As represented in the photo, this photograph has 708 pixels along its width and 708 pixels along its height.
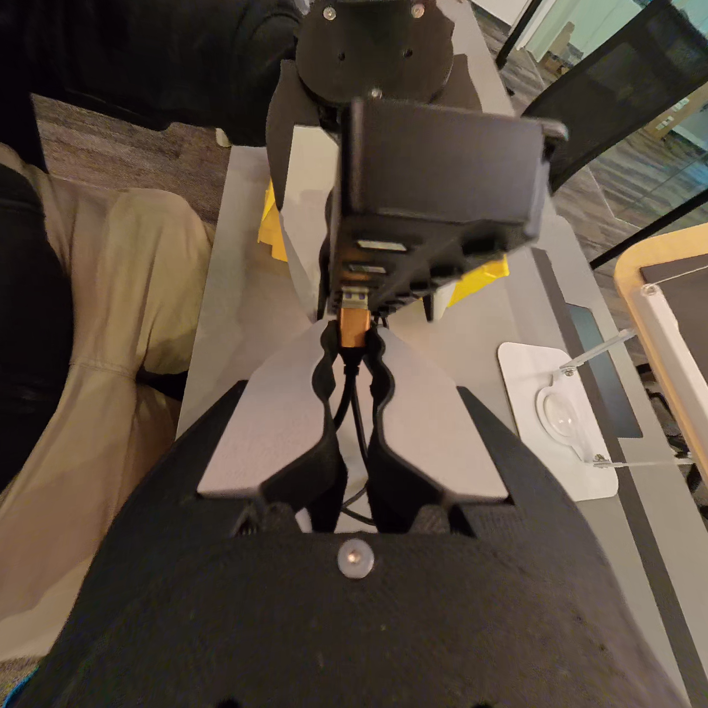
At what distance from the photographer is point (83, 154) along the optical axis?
109.1 centimetres

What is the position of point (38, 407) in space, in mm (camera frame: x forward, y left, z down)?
(222, 236, 40)

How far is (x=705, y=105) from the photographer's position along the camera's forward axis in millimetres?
3969

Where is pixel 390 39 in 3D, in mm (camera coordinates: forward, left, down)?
(136, -17, -144)

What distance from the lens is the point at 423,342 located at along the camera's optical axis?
409 mm

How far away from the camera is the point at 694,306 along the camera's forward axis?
0.30m

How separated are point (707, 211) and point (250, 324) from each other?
20.667ft

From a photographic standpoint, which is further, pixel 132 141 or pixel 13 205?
pixel 132 141

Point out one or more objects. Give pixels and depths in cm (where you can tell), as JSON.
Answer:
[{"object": "clear dome", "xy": [551, 417]}, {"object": "orange usb plug", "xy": [355, 325], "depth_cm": 12.9}, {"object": "hub", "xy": [440, 184], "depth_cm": 5.6}, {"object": "yellow bin", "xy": [482, 276]}]

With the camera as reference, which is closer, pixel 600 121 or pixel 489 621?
pixel 489 621

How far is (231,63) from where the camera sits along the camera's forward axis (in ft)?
0.73

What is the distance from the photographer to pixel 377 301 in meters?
0.13

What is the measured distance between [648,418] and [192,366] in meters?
0.73

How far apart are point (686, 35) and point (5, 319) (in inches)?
62.54

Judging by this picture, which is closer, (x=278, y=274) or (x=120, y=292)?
(x=120, y=292)

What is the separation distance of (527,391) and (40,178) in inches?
24.97

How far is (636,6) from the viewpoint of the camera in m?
3.58

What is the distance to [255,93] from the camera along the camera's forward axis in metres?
0.23
